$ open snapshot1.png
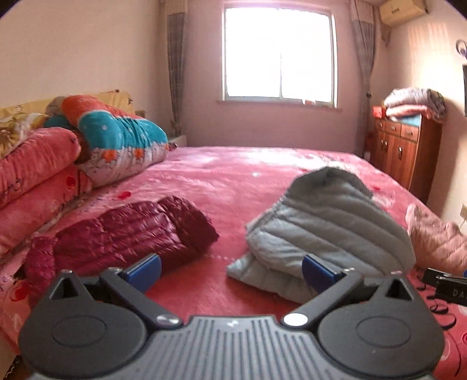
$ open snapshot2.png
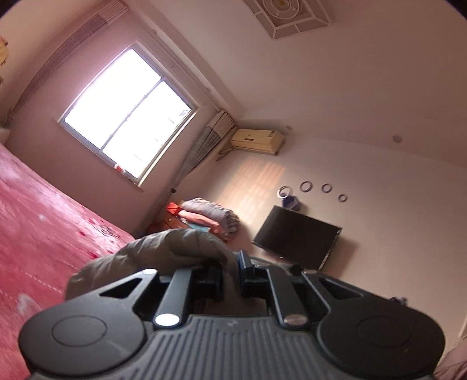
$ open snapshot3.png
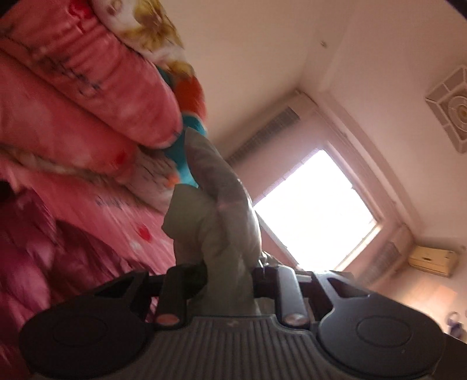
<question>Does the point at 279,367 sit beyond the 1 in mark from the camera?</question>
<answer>Yes</answer>
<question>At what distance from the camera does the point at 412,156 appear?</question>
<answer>The depth at the point at 412,156 is 64.3 in.</answer>
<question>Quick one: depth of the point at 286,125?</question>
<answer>Seen from the camera, the point at 286,125 lies at a depth of 92.8 in.</answer>
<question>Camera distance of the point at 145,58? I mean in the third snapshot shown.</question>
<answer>The camera is separated from the point at 145,58 by 14.1 in.</answer>
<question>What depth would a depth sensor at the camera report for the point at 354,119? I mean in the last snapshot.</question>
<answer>The point at 354,119 lies at roughly 83.3 in from the camera.</answer>
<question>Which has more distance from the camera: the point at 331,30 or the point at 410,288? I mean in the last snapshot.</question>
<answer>Measured from the camera, the farther of the point at 410,288 and the point at 331,30 is the point at 410,288.</answer>
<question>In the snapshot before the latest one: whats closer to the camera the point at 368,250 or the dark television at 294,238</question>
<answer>Comparing the point at 368,250 and the dark television at 294,238, the smaller distance from the camera belongs to the point at 368,250.</answer>
